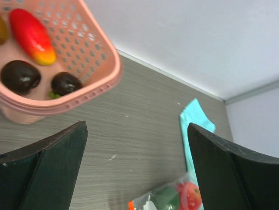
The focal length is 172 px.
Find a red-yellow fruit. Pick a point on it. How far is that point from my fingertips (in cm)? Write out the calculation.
Where the fingertips would meet: at (136, 125), depth ≈ 14.9 cm
Red-yellow fruit: at (32, 35), depth ≈ 34.7 cm
Ahead = object depth - fingertip depth = 34.7 - 14.9 = 19.8 cm
Right of the fingertips ≈ -21.7 cm
Down from the fingertips ≈ -16.1 cm
Straight-line distance = √(ahead² + right² + down²) = √(19.8² + (-21.7)² + (-16.1)²) = 33.5 cm
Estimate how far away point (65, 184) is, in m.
0.105
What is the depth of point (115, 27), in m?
0.508
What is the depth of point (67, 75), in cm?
37.2
